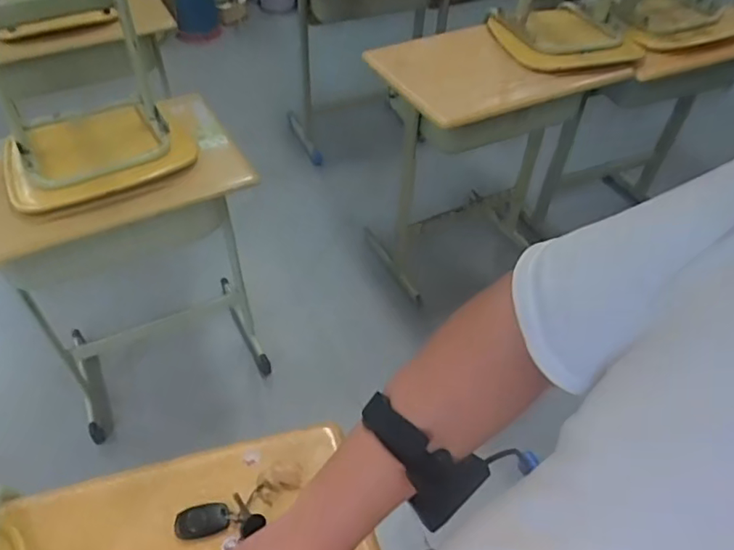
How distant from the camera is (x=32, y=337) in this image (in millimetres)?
1672

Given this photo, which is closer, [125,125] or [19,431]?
[125,125]

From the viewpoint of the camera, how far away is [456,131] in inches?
59.01

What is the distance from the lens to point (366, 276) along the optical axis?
2.145 meters

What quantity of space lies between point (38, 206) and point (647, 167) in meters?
2.361

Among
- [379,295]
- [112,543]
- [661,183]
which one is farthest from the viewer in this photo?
[661,183]

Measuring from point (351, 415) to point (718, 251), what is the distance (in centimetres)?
168.4

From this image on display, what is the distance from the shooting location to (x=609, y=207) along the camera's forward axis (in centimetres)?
253.0

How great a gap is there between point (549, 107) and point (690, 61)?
47.6 centimetres

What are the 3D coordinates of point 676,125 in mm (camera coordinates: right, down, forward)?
(1287, -623, 2427)

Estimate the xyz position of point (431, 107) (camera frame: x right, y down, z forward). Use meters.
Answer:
(0.169, -0.443, 1.495)

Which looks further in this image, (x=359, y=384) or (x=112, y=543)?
(x=359, y=384)

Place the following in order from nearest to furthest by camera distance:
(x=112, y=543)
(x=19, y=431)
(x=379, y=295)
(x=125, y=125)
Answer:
(x=112, y=543)
(x=125, y=125)
(x=19, y=431)
(x=379, y=295)

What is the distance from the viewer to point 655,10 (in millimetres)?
1764

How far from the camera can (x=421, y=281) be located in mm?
2045

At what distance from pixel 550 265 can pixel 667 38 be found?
1.711 meters

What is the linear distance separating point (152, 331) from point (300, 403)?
533 millimetres

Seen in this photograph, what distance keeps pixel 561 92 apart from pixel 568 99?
2.95 inches

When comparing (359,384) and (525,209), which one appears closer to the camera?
(359,384)

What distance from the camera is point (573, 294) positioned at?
1.166 ft

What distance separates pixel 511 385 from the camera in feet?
1.360

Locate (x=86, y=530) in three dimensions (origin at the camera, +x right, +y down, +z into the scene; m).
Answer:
(-0.331, 0.302, 0.639)

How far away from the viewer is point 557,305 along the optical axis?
1.172ft
